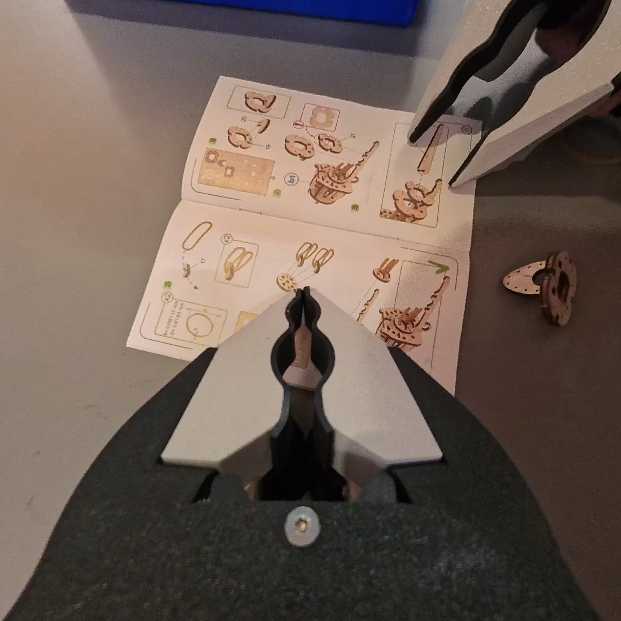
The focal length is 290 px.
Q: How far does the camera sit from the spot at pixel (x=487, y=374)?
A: 141 millimeters.
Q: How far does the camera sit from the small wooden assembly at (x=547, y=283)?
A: 133 millimeters.
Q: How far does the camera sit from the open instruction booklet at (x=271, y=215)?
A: 169 millimeters.
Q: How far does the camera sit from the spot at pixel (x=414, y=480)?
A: 59 millimeters.
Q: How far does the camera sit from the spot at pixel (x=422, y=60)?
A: 200 millimeters.
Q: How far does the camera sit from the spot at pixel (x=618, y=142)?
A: 177 millimeters.
